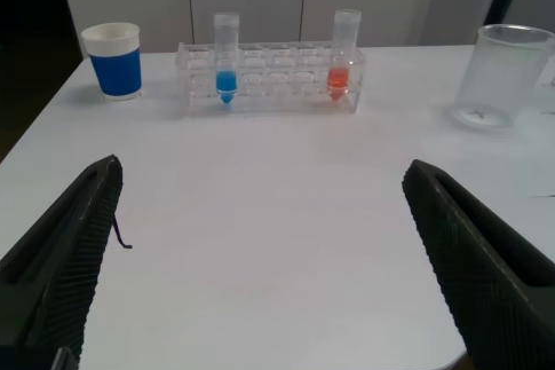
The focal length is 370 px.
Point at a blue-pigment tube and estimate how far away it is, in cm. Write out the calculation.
Pixel: (226, 18)
Endpoints: (226, 13), (226, 102)
Size in pixels = 102 - 13 = 89 px
Actual size ≈ 10.9 cm
Depth = focal length · actual size / size in pixels = 370 · 10.9 / 89 = 45.3 cm
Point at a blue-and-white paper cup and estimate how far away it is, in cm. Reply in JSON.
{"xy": [111, 39], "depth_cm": 47.8}
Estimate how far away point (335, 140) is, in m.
0.443
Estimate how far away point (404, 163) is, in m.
0.406
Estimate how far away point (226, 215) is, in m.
0.350
